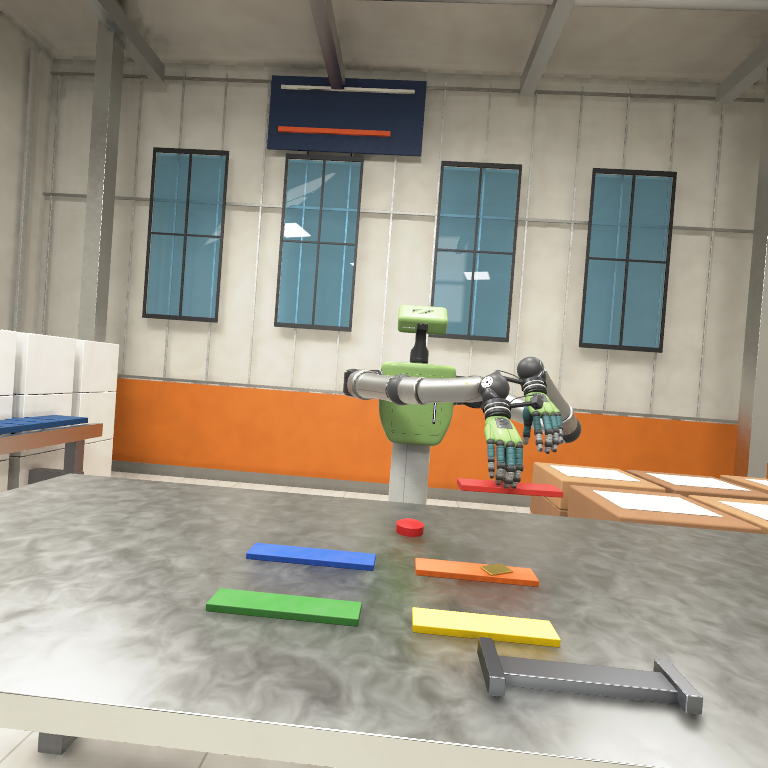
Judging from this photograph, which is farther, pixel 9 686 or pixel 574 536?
pixel 574 536

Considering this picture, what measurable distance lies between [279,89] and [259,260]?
72.95 inches

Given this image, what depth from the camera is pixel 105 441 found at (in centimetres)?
370.5

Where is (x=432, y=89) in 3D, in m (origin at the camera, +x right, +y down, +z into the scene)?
(0.531, -3.227, 4.644)

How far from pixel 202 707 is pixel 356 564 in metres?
0.428

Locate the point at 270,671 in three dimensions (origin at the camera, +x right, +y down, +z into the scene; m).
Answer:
(-0.157, 0.396, 0.584)

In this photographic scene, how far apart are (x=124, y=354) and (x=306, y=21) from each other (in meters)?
3.958

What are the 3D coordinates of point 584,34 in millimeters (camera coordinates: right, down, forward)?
(1924, -3354, 4067)

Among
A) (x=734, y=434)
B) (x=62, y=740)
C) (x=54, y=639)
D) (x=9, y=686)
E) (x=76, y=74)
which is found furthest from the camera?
(x=76, y=74)

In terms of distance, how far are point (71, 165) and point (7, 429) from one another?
3.983 m

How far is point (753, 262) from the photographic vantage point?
12.598 feet

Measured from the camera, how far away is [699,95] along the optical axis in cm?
457.1

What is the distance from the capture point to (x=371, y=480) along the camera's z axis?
4.711 meters

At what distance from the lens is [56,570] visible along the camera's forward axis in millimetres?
816

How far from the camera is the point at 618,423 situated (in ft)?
14.992

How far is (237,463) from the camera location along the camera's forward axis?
4.786 meters

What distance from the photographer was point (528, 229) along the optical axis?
4.674m

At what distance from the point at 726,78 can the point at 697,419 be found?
3442mm

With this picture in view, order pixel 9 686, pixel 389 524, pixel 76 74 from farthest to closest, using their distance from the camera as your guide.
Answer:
pixel 76 74 > pixel 389 524 > pixel 9 686

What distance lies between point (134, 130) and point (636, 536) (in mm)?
6147

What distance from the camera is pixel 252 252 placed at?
15.857 ft

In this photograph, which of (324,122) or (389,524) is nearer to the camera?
(389,524)

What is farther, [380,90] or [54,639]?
[380,90]
